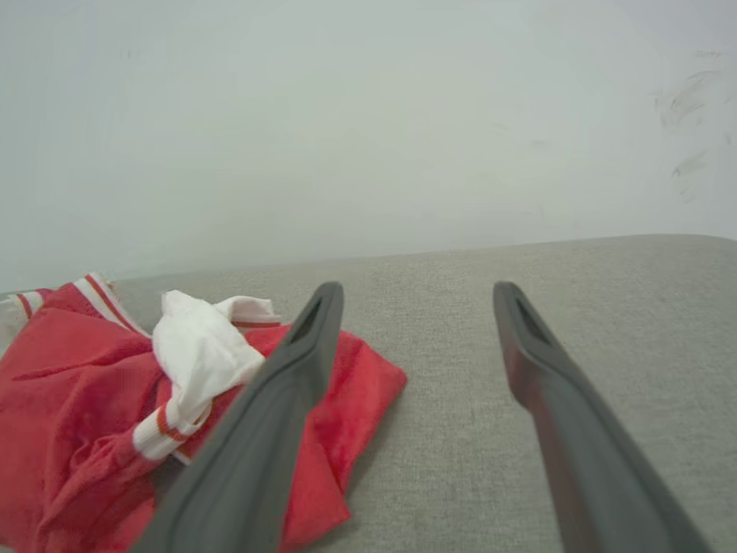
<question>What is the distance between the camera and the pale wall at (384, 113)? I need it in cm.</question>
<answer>About 51.5 cm.</answer>
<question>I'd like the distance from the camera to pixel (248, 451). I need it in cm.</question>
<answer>About 6.5 cm.</answer>
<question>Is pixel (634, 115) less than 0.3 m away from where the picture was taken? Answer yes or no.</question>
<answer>No.</answer>
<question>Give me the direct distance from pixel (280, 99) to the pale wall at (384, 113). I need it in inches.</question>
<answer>About 5.6 in.</answer>
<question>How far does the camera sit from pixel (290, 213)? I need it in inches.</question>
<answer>About 24.0 in.</answer>
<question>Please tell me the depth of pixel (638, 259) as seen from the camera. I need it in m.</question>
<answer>About 0.331 m.</answer>
